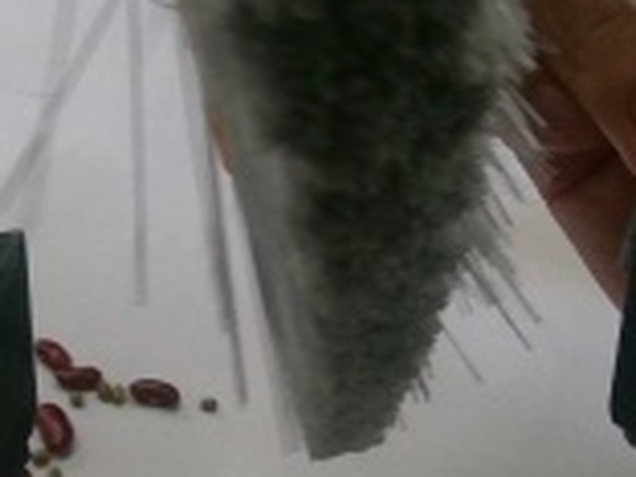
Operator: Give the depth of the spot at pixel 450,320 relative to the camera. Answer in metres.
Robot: 0.338
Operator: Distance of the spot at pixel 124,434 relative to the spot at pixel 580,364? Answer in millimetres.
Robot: 179
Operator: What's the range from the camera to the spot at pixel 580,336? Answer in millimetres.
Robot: 355
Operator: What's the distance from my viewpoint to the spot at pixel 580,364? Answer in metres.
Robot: 0.337
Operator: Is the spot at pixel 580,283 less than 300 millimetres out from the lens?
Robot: no
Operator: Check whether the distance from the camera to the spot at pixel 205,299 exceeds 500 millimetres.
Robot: no
